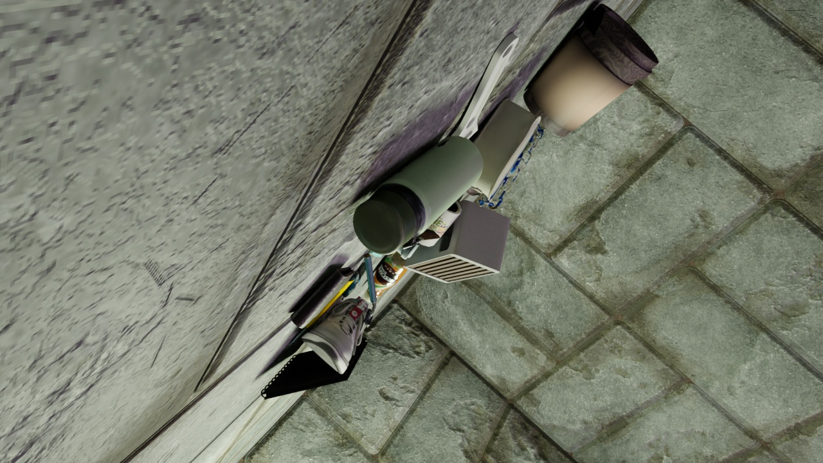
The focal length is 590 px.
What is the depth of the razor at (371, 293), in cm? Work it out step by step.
Edge pixels: (367, 253), (371, 321)
Physical size across the view ≈ 12.4 cm
Size in pixels = √((371 - 367)² + (321 - 253)²) = 68 px
Distance = focal length · physical size / size in pixels = 590 · 12.4 / 68 = 107.6 cm
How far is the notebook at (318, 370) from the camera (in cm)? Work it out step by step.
Edge pixels: (261, 395), (366, 338)
Physical size across the view ≈ 23.8 cm
Size in pixels = √((366 - 261)² + (395 - 338)²) = 119 px
Distance = focal length · physical size / size in pixels = 590 · 23.8 / 119 = 118.0 cm
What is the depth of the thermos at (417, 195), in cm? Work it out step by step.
Edge pixels: (359, 240), (479, 150)
Physical size across the view ≈ 18.6 cm
Size in pixels = √((479 - 359)² + (240 - 150)²) = 150 px
Distance = focal length · physical size / size in pixels = 590 · 18.6 / 150 = 73.2 cm
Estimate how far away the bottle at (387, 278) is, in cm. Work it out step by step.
Edge pixels: (368, 289), (404, 259)
Physical size across the view ≈ 11.1 cm
Size in pixels = √((404 - 368)² + (289 - 259)²) = 47 px
Distance = focal length · physical size / size in pixels = 590 · 11.1 / 47 = 139.3 cm
